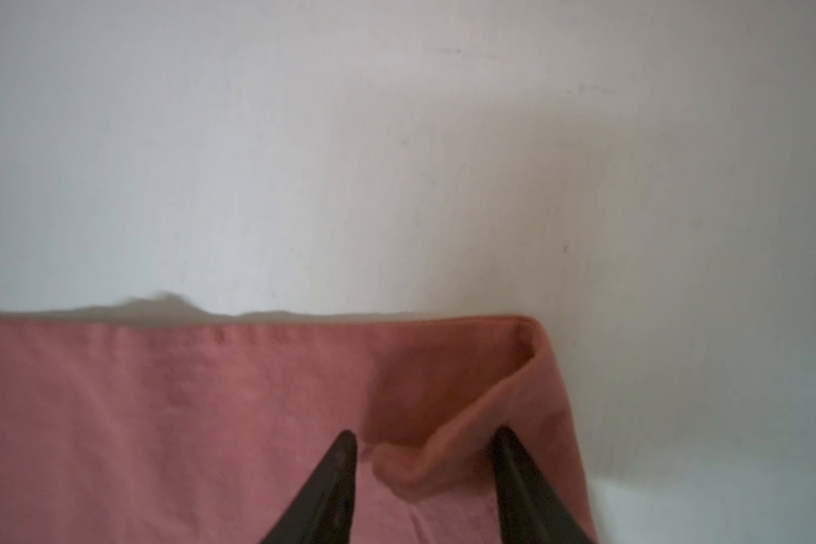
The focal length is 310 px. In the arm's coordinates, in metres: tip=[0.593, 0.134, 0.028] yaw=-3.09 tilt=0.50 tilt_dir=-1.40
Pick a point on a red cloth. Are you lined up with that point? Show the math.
Red cloth: at (162, 408)
Going straight down, the gripper lands at: (422, 432)
Gap right in the image ≈ -0.091 m
Gap up in the image ≈ 0.007 m
Image right, in the arm's axes = (cos(yaw), sin(yaw)) = (cos(-3.09), sin(-3.09)) = (-0.999, -0.052)
Image up, in the arm's axes = (-sin(yaw), cos(yaw)) = (0.052, -0.999)
Move = gap right × image right + gap up × image up = -0.091 × (-0.999, -0.052) + 0.007 × (0.052, -0.999) = (0.091, -0.002) m
Target = tip + move = (0.593, 0.134) + (0.091, -0.002) = (0.684, 0.132) m
Length of the move = √(0.091² + (-0.002)²) = 0.091 m
Lined up (within 0.02 m)? 0.091 ≥ 0.02, so no
